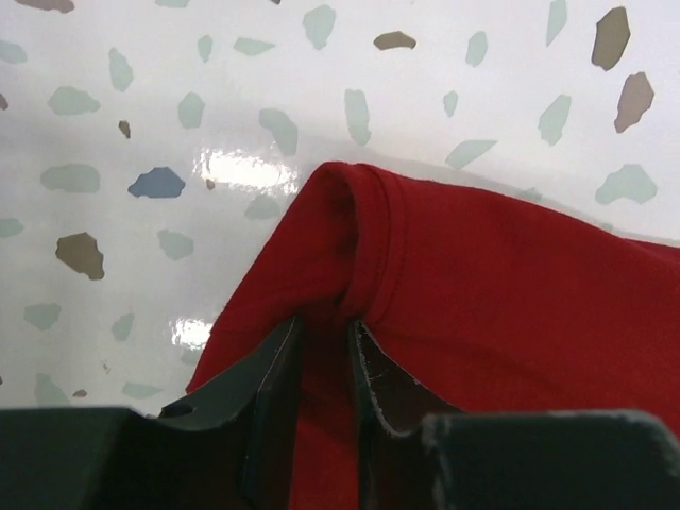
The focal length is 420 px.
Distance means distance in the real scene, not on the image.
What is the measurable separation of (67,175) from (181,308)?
0.062 meters

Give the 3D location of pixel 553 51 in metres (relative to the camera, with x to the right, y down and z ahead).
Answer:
(0.071, -0.072, 0.142)

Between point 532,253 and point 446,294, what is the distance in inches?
1.31

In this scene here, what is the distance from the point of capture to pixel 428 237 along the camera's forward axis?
5.58 inches

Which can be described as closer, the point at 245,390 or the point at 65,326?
the point at 245,390

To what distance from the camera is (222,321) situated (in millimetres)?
148

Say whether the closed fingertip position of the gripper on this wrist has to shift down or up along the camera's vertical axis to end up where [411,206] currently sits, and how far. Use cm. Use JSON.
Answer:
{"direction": "up", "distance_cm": 4.2}

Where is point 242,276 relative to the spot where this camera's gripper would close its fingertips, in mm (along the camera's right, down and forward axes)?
(-30, -18, 3)

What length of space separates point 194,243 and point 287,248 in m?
0.035

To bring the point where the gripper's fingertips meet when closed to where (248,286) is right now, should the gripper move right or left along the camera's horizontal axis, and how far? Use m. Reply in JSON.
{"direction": "left", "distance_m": 0.027}

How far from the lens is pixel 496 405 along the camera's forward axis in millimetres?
153

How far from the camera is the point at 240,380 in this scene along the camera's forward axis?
0.088 meters

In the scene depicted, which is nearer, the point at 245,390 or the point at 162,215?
the point at 245,390

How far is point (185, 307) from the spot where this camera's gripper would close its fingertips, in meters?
0.052

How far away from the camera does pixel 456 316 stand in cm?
14.7

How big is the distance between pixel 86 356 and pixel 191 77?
0.359ft

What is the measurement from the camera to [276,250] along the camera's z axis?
145 millimetres

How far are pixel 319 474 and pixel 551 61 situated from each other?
0.569 feet

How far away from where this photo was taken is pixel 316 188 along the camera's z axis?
0.140 metres

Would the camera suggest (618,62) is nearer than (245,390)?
No

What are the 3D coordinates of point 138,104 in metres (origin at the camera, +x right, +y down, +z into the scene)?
(-0.072, -0.053, 0.143)

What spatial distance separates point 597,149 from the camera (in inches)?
5.76

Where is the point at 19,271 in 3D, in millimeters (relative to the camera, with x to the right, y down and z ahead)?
(-120, 5, 150)

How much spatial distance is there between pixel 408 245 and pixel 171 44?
0.106 metres

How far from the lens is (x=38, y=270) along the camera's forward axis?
0.150 m
